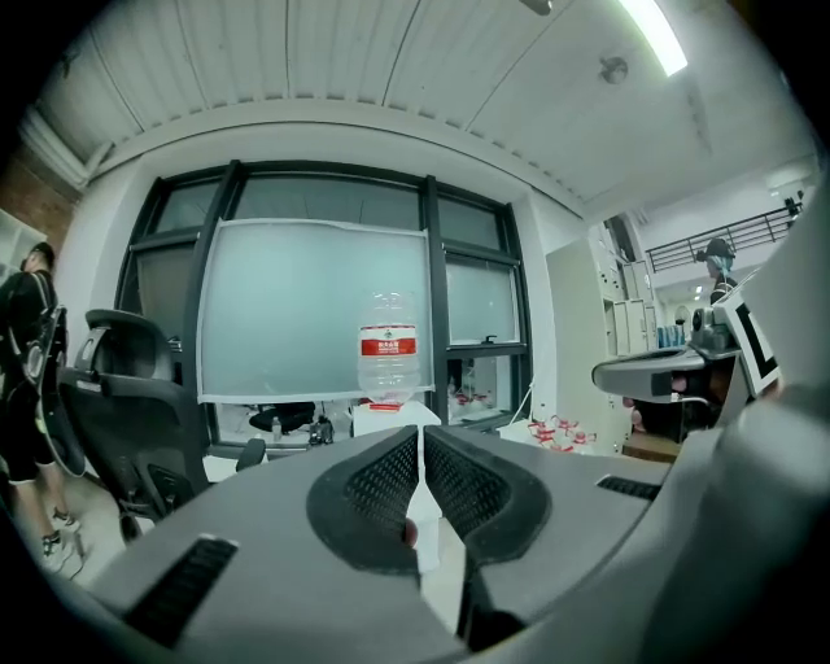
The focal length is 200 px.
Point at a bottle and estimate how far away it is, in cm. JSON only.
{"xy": [387, 340], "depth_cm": 64.4}
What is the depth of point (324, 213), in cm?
124.7
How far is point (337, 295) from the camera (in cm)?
119.6
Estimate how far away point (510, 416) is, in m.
1.569
